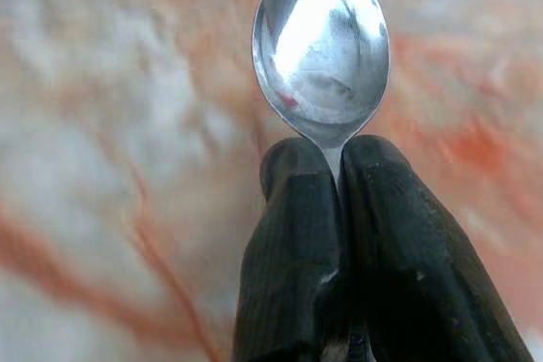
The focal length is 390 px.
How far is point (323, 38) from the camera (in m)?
0.11
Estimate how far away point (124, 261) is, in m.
0.12
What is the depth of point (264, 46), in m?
0.10
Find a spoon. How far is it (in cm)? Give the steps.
Location: (322, 48)
Edge pixels: (253, 25), (382, 95)
Size in pixels = √((382 - 253)² + (95 - 25)²) = 147 px
Actual size ≈ 4.1 cm
Distance from the camera = focal length · actual size / size in pixels = 390 · 4.1 / 147 = 10.9 cm
